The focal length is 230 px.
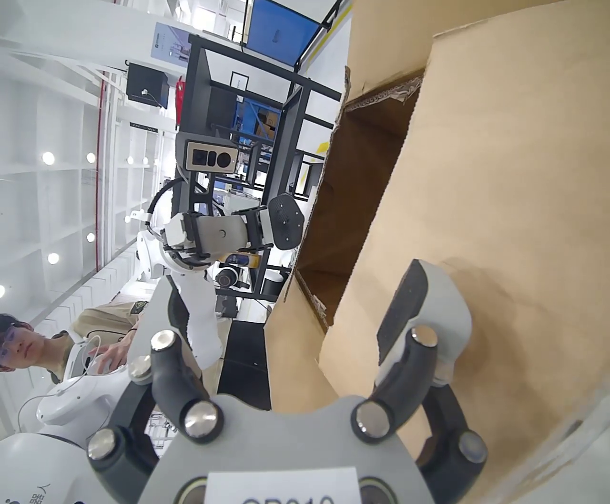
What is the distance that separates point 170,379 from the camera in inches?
2.65

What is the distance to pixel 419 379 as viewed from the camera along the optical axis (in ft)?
0.212

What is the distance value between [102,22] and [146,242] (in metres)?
3.378

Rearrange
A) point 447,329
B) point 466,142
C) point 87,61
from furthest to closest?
point 87,61 → point 466,142 → point 447,329

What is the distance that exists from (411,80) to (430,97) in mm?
56

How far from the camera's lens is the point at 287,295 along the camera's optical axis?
0.357 m

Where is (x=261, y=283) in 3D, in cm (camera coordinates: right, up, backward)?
(-13.4, -12.2, -84.2)

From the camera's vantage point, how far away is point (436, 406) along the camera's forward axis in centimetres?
7.6

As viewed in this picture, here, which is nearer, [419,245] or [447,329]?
[447,329]

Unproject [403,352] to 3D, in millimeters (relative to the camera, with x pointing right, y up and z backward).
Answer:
(33, -32, -71)

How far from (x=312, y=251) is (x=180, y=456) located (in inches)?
11.98

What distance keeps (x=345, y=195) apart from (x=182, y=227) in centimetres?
21.8

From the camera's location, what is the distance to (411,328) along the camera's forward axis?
75 mm

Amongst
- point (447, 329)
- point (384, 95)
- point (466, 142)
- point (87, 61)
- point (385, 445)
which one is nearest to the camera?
point (385, 445)

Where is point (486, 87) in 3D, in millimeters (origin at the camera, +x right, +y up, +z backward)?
(96, 83, -108)

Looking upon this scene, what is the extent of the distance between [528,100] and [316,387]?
249mm

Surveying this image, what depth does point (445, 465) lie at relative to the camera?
0.200 feet

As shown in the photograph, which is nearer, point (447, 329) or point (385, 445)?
point (385, 445)

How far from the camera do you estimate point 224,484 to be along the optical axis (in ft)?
0.155

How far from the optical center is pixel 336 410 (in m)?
0.061

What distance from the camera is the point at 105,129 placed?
3.777 meters

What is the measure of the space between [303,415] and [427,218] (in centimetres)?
11.9
